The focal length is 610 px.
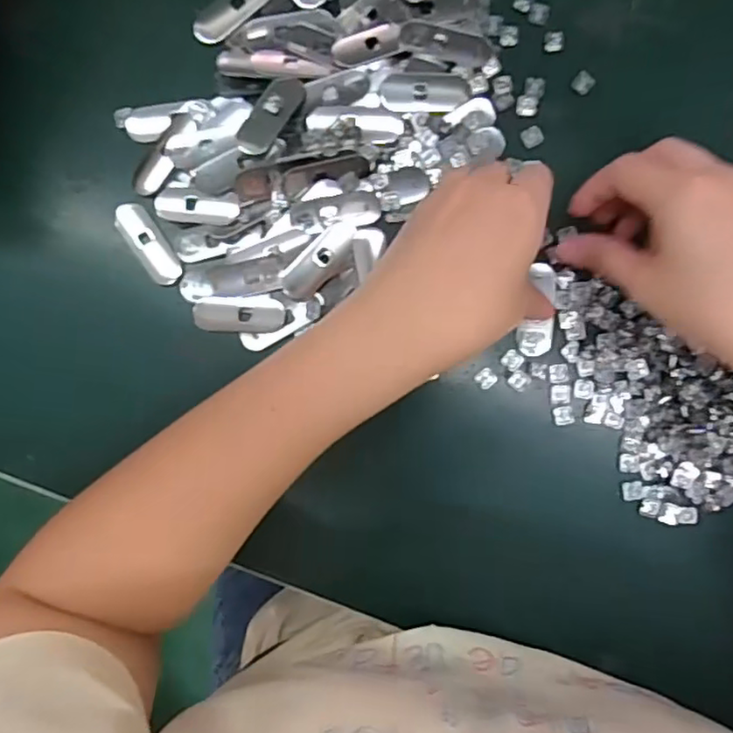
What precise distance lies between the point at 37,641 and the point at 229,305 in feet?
0.614

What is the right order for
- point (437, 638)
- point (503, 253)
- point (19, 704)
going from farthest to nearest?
1. point (437, 638)
2. point (503, 253)
3. point (19, 704)

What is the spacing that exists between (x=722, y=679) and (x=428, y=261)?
30.0 centimetres

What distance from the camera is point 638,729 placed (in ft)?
0.879

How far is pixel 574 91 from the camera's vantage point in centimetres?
34.5

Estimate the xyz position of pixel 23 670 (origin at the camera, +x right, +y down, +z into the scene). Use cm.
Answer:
(-13.0, 11.5, 22.3)

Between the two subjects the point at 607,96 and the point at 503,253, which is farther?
the point at 607,96

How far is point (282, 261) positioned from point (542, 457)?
0.181 meters

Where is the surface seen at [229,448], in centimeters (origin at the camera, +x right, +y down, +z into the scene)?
(-6.3, 3.8, 27.8)

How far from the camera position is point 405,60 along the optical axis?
33.7 centimetres

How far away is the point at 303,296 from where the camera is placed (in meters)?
0.344

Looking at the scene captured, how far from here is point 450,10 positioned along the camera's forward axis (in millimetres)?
341

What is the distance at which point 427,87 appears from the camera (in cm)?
33.9

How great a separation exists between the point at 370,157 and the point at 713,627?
1.069ft

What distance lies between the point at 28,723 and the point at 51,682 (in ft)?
0.057

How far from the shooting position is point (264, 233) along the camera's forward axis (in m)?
0.337

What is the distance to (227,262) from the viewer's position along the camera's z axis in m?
0.338

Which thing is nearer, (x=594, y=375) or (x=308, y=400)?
(x=308, y=400)

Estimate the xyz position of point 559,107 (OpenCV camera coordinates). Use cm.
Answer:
(10.4, -14.1, 34.4)

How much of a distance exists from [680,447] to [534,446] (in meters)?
0.075

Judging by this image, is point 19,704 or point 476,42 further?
point 476,42

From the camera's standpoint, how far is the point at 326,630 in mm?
367

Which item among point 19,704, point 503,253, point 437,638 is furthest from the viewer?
point 437,638
